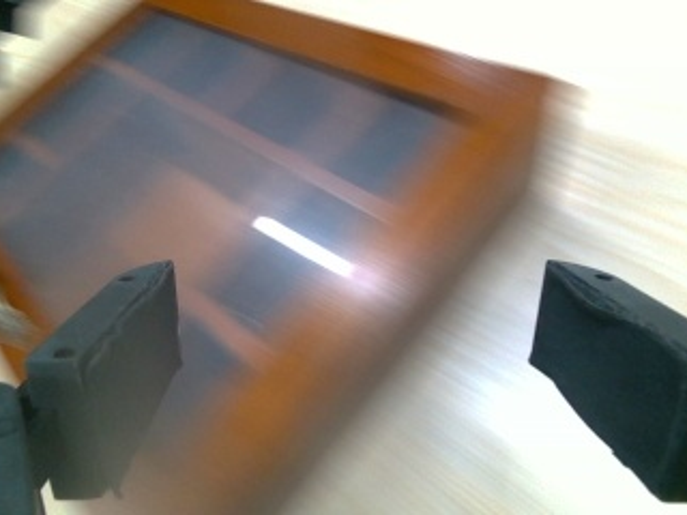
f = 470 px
Q: the depth at the spot at pixel 655,46 (millimeters)? Just the number.
A: 229
Q: Can you estimate how far the spot at pixel 497,331 is from the spot at pixel 456,368 (millimeters)? Just the number.
A: 21
Q: At what distance from the camera does the spot at pixel 267,307 appear (millimeters)? Just the number.
A: 208
